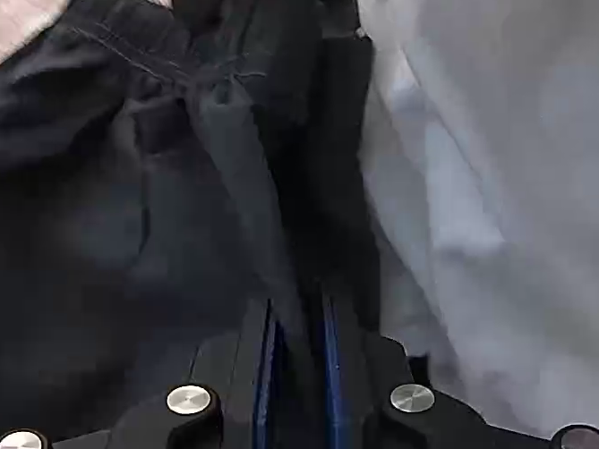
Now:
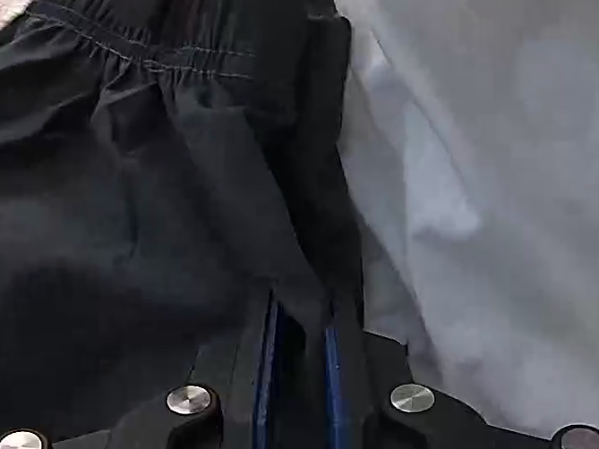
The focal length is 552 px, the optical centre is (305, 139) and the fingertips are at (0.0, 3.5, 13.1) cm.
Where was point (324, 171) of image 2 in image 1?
[340, 184]
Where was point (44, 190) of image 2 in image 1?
[64, 201]
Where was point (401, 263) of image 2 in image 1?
[425, 280]
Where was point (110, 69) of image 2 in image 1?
[137, 83]
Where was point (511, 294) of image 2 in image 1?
[529, 308]
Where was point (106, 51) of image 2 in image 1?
[135, 66]
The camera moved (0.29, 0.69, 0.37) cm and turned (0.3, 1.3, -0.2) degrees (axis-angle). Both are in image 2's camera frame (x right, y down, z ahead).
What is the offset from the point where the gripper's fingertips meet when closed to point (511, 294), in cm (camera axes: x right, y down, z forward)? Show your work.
In image 1: (529, 308)
Lens distortion: too large to triangulate
Estimated depth ≈ 11.1 cm
Right of the camera ≈ 4.5 cm
Down from the camera ≈ 3.4 cm
Offset = (right, down, depth) - fingertips = (4.5, 3.4, 11.1) - (0.0, 3.5, 13.1) = (4.5, -0.1, -2.0) cm
Between the fingers? maybe
